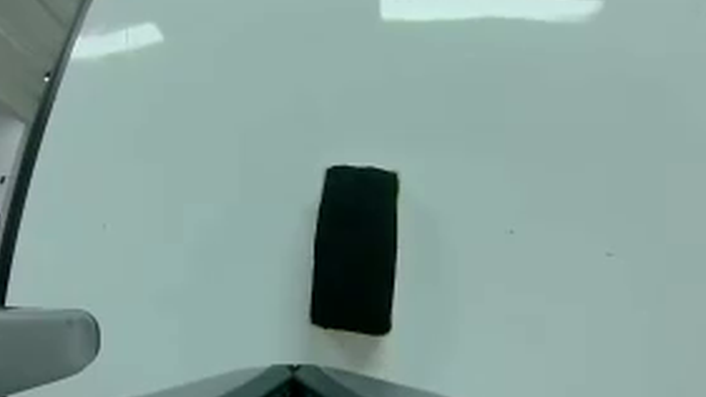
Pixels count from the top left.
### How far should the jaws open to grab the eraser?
approx. 2.0 inches

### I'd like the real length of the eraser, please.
approx. 4.2 inches

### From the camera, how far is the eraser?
approx. 9.4 inches

